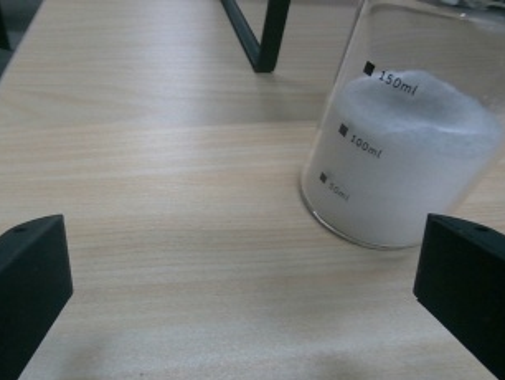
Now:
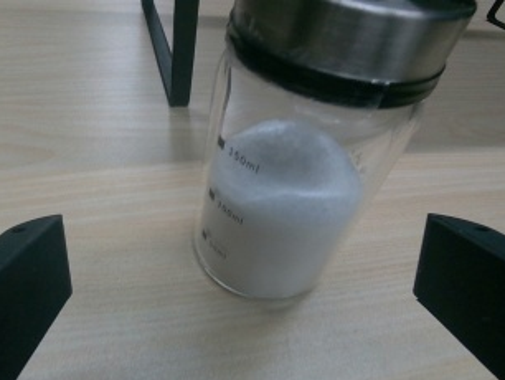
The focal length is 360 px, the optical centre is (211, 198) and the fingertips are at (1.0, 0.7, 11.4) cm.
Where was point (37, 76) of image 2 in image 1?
[124, 45]
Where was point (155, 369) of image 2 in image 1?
[257, 306]
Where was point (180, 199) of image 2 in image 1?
[278, 154]
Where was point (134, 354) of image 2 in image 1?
[233, 291]
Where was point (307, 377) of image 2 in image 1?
[409, 325]
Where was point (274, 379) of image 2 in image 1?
[375, 324]
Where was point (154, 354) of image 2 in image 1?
[257, 291]
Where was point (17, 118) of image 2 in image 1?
[109, 81]
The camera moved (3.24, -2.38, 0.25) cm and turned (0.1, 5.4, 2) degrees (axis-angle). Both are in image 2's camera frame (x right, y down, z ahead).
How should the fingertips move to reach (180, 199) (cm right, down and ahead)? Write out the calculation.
Match in image 1: (278, 154)
Lens distortion: small
With the camera's turn undone = (278, 154) rotated by (-0.1, -5.4, -2) degrees = (242, 153)
Shift in x = 242 - 180 = 62 px
Pixels from centre = 242 - 211 = 31 px
Depth = (focal length * move right - pixels from centre * move ahead) / shift = (360 * 3.24 - 31 * 0.25) / 62 = (1166.4 - 7.75) / 62 = 1158.65 / 62 = 18.7 cm
Right of the camera = (x - centre x) * depth / focal length = (180 - 211) * 18.7 / 360 = -1.6 cm
Down from the camera = (y - centre y) * depth / focal length = (199 - 198) * 18.7 / 360 = 0.1 cm
Offset = (right, down, depth) - fingertips = (-1.6, 0.1, 18.7) - (1.0, 0.7, 11.4) = (-2.6, -0.6, 7.3) cm
Between the fingers? no
